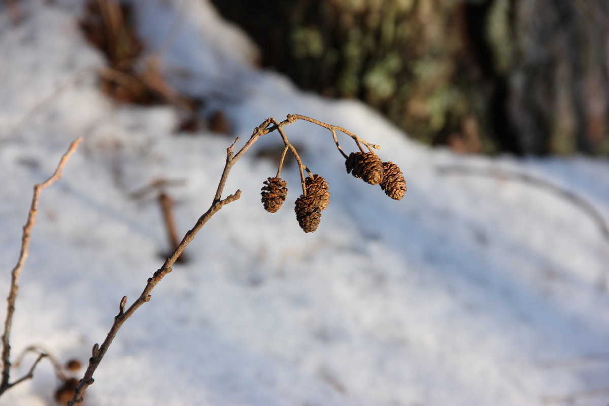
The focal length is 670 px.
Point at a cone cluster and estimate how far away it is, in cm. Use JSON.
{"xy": [377, 173], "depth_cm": 26.0}
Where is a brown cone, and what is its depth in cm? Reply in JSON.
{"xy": [307, 213], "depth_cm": 26.2}
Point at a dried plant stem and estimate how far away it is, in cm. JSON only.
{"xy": [333, 130], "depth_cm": 26.3}
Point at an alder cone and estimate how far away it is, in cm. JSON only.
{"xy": [393, 181], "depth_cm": 27.3}
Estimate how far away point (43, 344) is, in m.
0.338
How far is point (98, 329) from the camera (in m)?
0.357
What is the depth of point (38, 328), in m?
0.345
